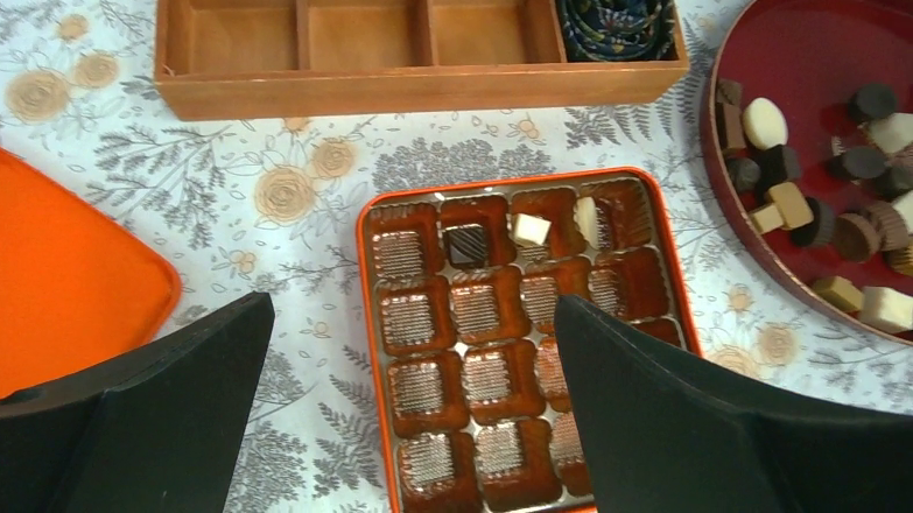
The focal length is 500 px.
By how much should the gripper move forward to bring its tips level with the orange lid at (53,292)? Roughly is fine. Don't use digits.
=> three inches
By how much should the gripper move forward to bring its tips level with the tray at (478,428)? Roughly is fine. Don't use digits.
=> one inch
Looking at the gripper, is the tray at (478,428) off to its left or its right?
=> right
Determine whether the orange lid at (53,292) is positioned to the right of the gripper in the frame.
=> no
